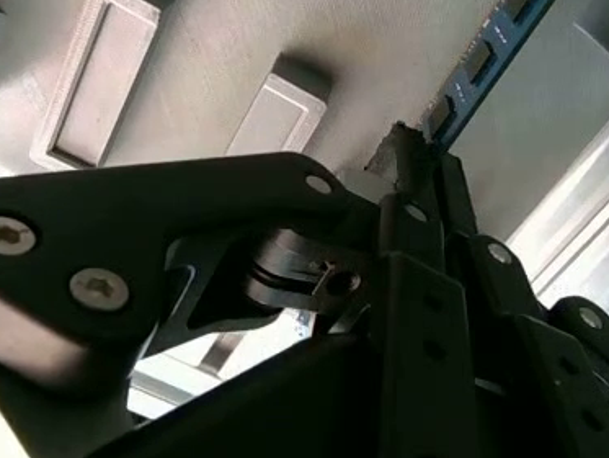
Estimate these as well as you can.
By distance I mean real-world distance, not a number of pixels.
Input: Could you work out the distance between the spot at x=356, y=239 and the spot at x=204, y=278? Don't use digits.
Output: three centimetres
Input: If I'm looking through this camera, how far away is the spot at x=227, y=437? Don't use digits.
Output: seven centimetres
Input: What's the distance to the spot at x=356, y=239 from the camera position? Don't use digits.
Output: twelve centimetres
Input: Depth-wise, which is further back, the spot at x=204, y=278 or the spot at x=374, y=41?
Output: the spot at x=374, y=41
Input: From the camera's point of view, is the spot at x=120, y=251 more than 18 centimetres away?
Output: no
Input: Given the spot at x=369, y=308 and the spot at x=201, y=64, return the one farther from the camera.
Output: the spot at x=201, y=64
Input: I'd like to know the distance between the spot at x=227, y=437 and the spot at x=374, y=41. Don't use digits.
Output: thirteen centimetres
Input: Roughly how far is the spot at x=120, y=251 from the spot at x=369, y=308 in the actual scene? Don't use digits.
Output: four centimetres
